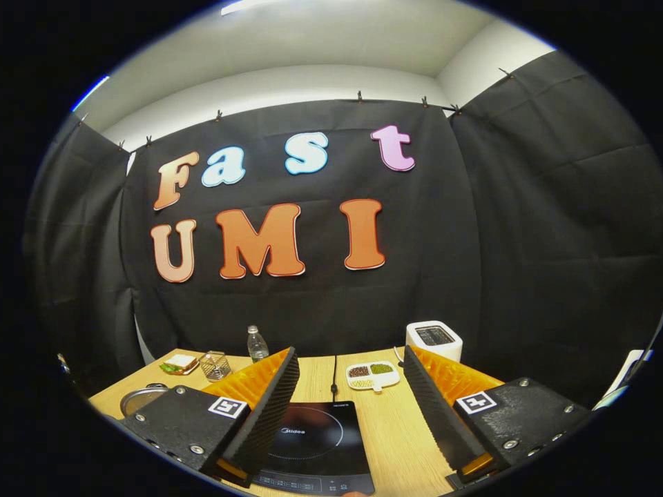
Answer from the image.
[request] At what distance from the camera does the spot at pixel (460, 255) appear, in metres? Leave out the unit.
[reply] 0.868
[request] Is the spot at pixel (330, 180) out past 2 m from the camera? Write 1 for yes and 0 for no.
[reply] 0
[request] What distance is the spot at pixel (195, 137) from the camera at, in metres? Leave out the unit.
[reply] 0.912
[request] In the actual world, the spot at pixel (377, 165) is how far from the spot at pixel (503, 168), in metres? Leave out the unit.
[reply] 0.593
